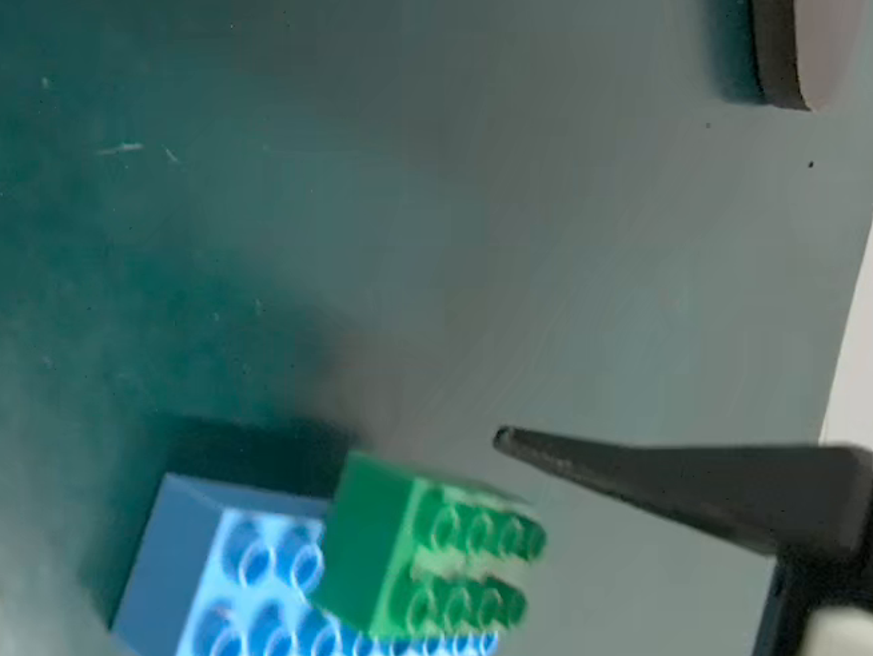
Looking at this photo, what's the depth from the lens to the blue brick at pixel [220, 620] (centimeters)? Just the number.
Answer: 17.1
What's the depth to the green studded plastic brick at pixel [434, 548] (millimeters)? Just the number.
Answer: 188
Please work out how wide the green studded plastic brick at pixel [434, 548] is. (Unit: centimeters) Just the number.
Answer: 3.2
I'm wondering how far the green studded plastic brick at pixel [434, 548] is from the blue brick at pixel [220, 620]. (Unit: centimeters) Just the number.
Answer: 4.6
